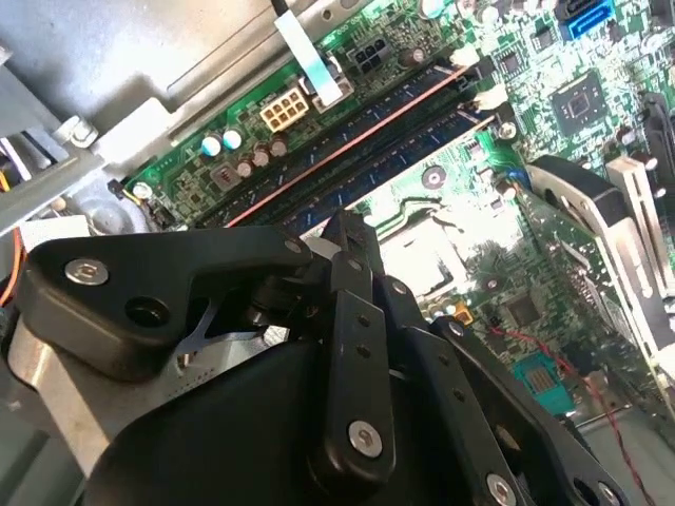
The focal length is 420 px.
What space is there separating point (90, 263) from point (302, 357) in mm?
42

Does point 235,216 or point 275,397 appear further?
point 235,216

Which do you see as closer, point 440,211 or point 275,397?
point 275,397

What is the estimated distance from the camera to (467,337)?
0.114m

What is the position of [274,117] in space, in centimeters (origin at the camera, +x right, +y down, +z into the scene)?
(-2.6, -5.6, 17.3)

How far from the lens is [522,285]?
0.239 metres

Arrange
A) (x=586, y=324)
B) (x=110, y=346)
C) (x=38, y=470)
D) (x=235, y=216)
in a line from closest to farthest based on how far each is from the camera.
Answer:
(x=110, y=346) < (x=235, y=216) < (x=38, y=470) < (x=586, y=324)

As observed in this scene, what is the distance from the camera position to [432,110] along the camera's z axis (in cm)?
18.2

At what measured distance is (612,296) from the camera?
0.162 metres

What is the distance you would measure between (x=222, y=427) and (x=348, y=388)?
2.1 centimetres

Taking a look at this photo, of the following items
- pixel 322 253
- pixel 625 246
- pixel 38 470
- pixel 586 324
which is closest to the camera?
pixel 322 253

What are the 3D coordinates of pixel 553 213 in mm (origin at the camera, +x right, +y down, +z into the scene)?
(88, -16, 169)

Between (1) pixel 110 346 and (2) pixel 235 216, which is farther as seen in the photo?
(2) pixel 235 216

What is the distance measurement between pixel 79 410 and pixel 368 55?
156 mm

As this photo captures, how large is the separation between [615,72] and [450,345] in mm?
165

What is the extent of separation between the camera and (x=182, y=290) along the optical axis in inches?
3.01

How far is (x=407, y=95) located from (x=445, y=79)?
0.62 inches

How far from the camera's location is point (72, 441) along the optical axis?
0.062 meters

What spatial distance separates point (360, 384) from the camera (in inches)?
2.85

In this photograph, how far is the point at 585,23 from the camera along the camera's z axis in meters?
0.167

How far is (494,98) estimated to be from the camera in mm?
169

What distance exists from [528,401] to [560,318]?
18.2cm

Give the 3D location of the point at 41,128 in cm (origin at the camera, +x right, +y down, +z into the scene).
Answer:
(-12.5, -5.3, 17.5)
